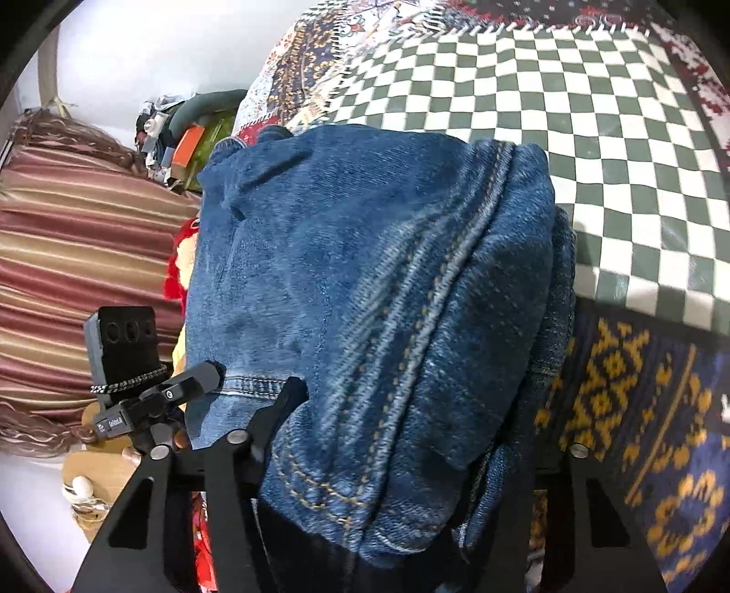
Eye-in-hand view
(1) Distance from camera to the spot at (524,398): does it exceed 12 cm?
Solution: No.
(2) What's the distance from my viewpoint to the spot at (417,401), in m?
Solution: 0.060 m.
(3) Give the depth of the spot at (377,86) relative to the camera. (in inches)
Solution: 6.3 in.
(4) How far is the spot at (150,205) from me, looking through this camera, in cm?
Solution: 133.2 cm.
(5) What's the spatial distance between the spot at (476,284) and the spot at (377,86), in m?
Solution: 0.188 m.
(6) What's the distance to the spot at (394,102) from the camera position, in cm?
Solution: 15.3 cm.
